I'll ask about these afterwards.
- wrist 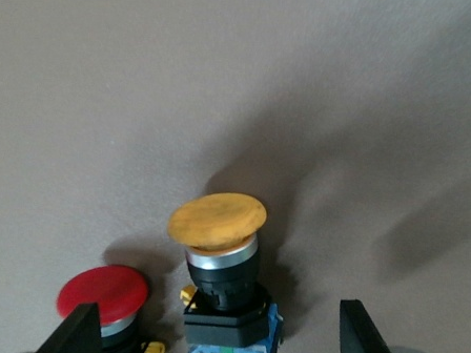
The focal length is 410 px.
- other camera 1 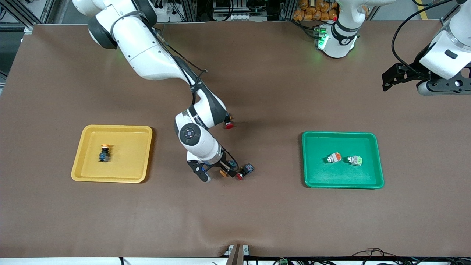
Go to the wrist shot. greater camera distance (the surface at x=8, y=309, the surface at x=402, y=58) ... surface at x=8, y=309
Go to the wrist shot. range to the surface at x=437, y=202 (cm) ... 15.9
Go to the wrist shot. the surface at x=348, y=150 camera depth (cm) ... 16.2
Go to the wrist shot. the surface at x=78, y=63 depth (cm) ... 18.4
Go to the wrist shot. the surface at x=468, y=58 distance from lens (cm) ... 14.1
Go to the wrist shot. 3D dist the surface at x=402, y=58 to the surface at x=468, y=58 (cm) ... 2.2
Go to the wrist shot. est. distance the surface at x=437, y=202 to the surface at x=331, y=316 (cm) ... 7.0
